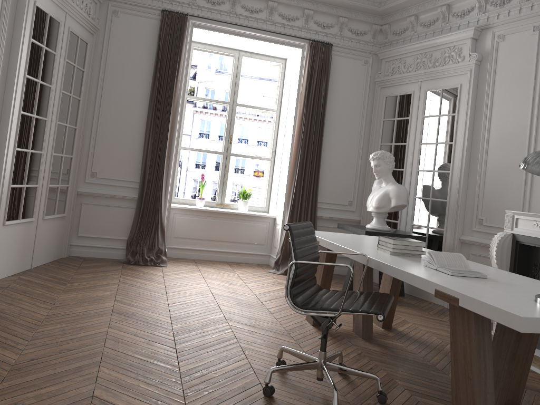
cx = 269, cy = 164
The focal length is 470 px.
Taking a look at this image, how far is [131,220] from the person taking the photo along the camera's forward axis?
5753 millimetres

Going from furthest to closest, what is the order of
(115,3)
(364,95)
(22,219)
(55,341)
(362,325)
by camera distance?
(364,95) → (115,3) → (22,219) → (362,325) → (55,341)

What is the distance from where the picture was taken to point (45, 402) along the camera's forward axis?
7.09ft

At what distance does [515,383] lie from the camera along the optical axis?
2.24m

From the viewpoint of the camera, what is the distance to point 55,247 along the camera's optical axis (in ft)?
16.9

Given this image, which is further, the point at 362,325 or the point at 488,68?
the point at 488,68

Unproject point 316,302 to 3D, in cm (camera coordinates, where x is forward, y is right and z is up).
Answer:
(254, 25, -75)

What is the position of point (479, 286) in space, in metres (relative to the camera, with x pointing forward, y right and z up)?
(2.30, 1.03, -0.60)

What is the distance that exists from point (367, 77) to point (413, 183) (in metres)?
1.75

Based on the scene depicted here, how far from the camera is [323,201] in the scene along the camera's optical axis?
21.0ft

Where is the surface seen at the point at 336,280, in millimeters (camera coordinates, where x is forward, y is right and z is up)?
(5951, 845, -1483)

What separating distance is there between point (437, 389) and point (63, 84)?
4.42 metres

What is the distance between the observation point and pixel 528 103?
4.69 meters

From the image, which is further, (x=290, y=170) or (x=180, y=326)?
(x=290, y=170)

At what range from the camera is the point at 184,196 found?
9424 millimetres

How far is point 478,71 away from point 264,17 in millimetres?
2747

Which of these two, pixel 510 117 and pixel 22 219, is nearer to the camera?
pixel 22 219

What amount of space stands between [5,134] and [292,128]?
11.4ft

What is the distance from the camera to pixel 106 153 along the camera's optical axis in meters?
5.69

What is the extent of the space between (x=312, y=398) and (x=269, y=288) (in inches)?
101

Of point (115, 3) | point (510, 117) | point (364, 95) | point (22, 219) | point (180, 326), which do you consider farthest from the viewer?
point (364, 95)

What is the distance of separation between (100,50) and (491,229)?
16.1 ft

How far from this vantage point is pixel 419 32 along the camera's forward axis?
5.99m
